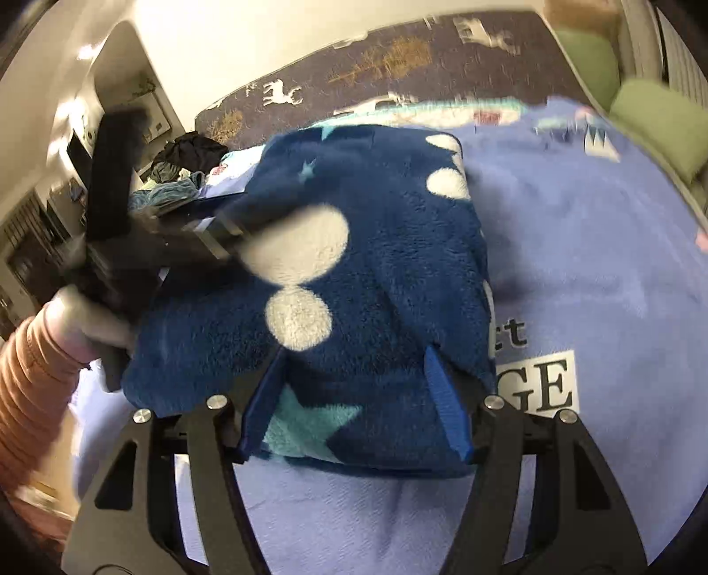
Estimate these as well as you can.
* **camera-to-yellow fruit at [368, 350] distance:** No yellow fruit in view
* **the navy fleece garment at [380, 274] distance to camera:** 12.6 centimeters
